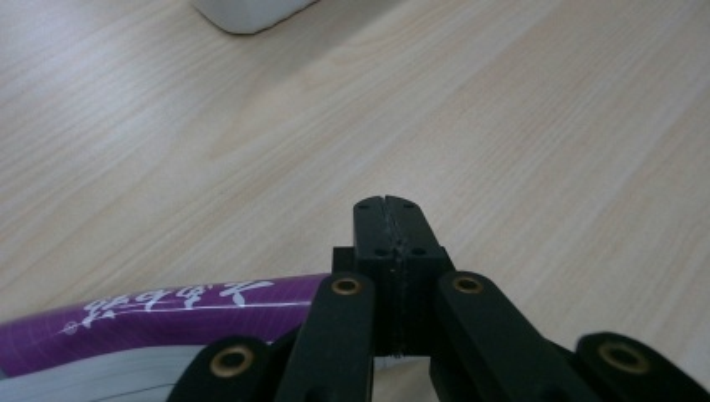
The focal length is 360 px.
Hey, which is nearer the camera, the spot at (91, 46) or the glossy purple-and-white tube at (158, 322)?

glossy purple-and-white tube at (158, 322)

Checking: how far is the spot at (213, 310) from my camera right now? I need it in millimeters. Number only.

89

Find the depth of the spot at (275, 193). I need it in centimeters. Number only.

15.1

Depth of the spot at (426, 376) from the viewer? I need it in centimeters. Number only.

10.3

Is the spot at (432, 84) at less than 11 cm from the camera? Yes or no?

no

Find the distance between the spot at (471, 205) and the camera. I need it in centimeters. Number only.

14.4

